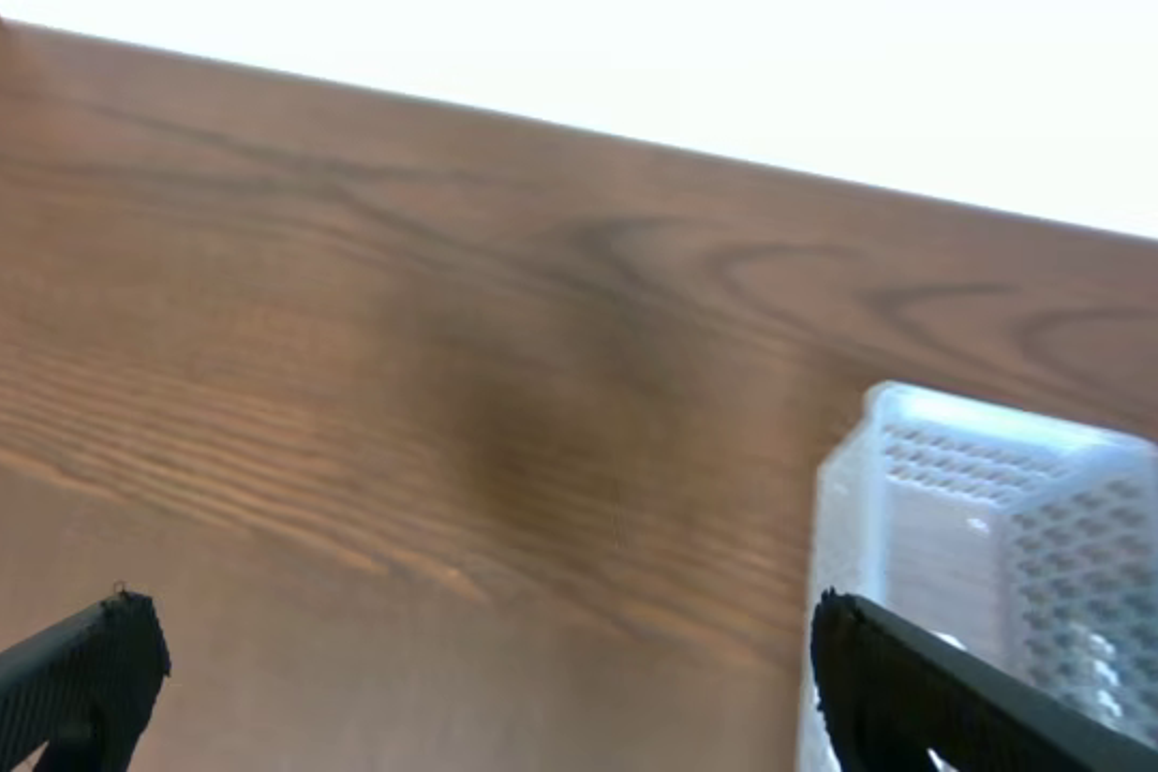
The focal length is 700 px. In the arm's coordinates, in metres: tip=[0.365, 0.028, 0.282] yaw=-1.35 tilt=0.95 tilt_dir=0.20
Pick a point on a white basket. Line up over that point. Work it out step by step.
White basket: pixel (985, 526)
Going straight down, the gripper lands at: (460, 725)
Gap right in the picture ~ 0.296 m
Gap up in the picture ~ 0.102 m
Picture right, in the arm's axes = (cos(yaw), sin(yaw)) = (cos(-1.35), sin(-1.35)) = (0.219, -0.976)
Picture up, in the arm's axes = (-sin(yaw), cos(yaw)) = (0.976, 0.219)
Move = gap right * picture right + gap up * picture up = 0.296 * (0.219, -0.976) + 0.102 * (0.976, 0.219) = (0.164, -0.267) m
Target = tip + move = (0.365, 0.028) + (0.164, -0.267) = (0.529, -0.239) m
Length of the move = sqrt(0.164**2 + (-0.267)**2) = 0.313 m
Lined up already (within 0.02 m)? 0.313 >= 0.02, so no
